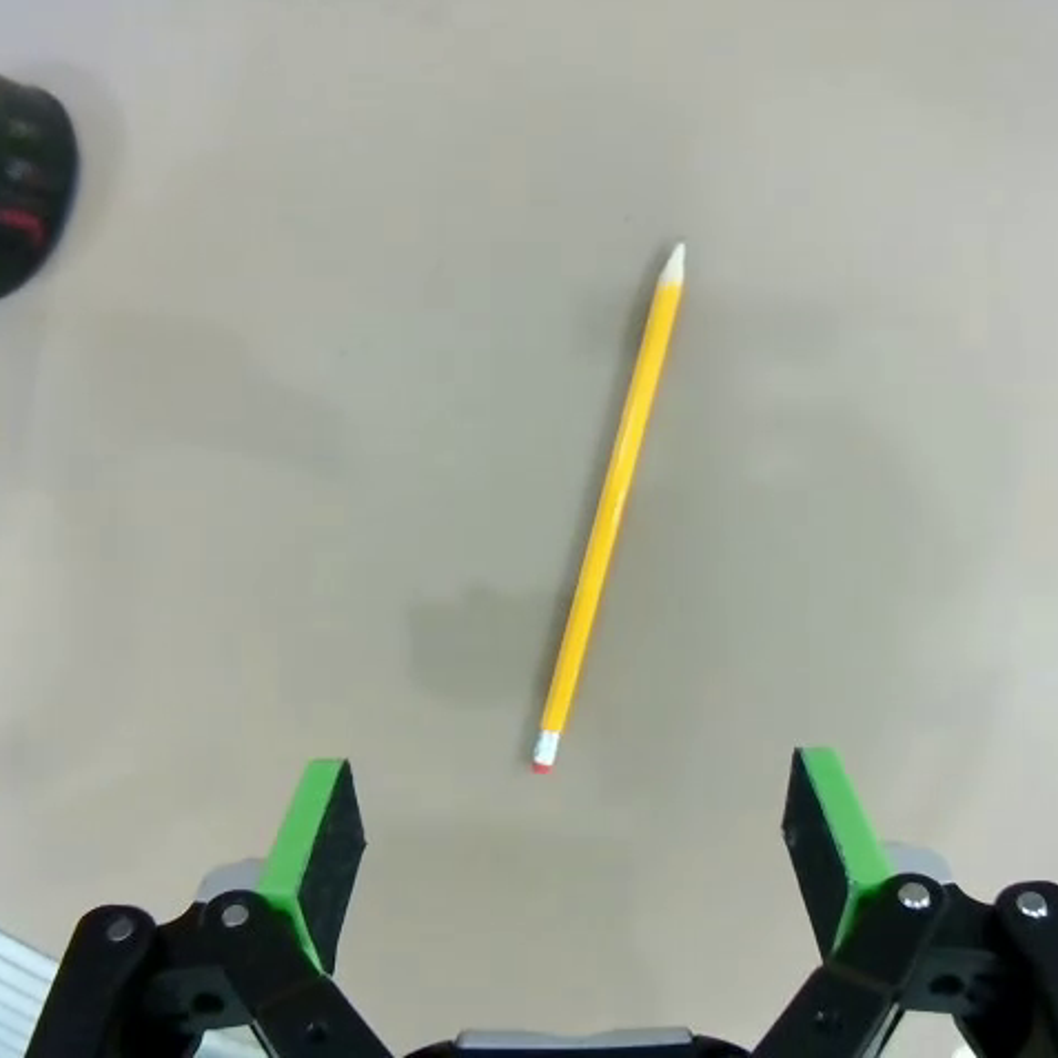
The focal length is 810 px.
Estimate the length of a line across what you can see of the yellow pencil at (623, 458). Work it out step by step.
Real size ≈ 18.1 cm
Opposite edges: (540, 770), (681, 245)
Apparent size = √((681 − 540)² + (770 − 245)²) = 544 px
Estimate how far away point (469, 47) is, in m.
0.222
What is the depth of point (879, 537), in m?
0.269
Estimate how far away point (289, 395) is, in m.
0.245
